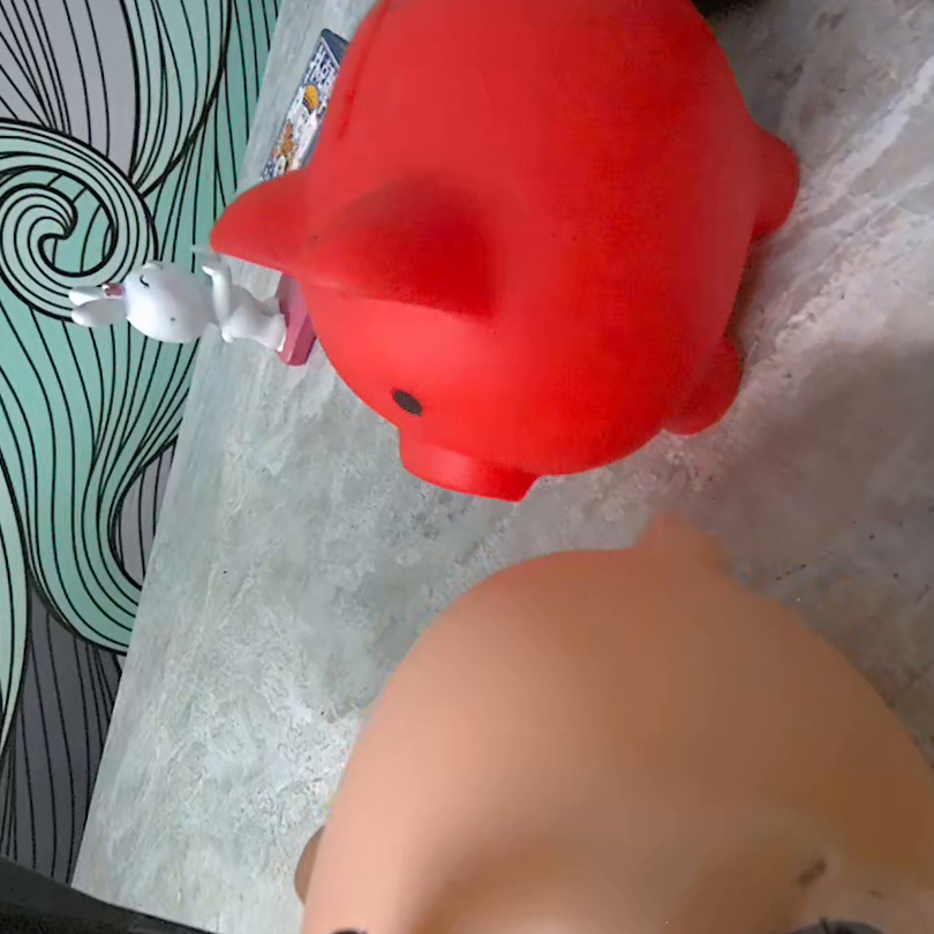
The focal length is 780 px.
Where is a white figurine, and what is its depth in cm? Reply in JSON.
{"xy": [178, 304], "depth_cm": 36.8}
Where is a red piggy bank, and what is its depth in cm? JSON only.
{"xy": [517, 224], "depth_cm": 15.3}
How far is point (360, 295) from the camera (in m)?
0.148
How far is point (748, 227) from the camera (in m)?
0.184
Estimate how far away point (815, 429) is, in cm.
18.5
